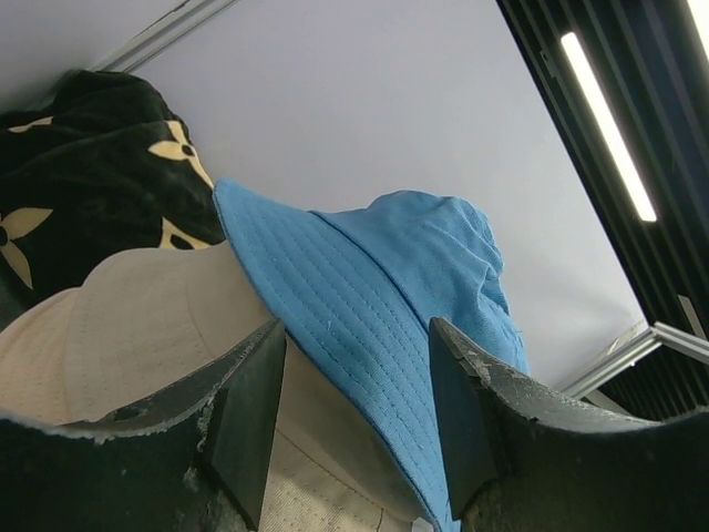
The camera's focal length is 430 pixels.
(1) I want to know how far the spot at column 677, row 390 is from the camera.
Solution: ~342.6 cm
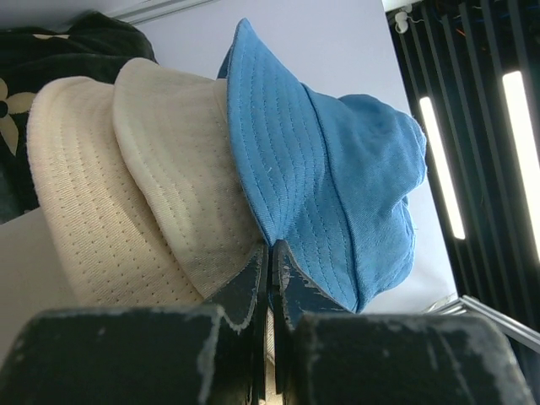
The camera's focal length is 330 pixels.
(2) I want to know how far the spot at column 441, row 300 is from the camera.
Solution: ~101.6 cm
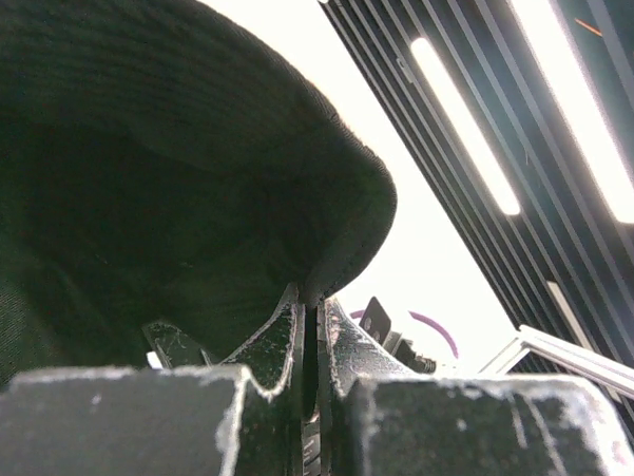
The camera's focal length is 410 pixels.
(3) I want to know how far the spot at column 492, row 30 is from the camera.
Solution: ~186.6 cm
